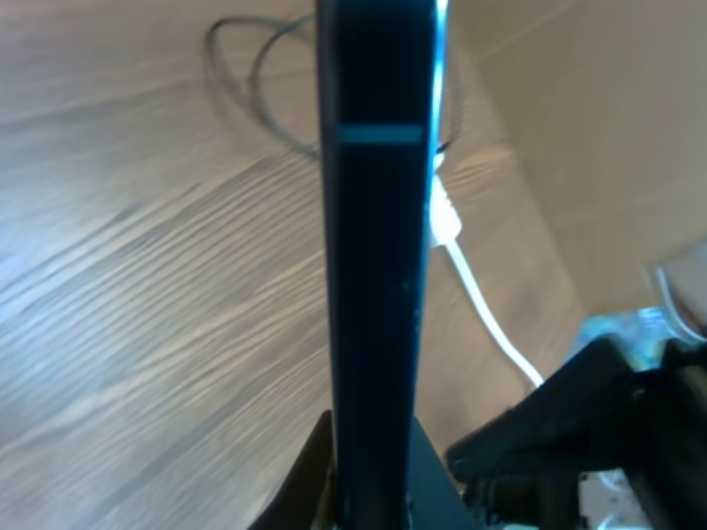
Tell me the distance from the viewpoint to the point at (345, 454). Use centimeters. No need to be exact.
6 cm, roughly.
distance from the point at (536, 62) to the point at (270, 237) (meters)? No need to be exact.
Straight line: 0.65 m.
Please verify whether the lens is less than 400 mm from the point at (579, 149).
No
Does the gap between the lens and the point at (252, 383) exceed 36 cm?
Yes
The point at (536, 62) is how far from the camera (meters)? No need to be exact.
0.87 m from the camera.
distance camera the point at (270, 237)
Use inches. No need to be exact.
Roughly 20 in.
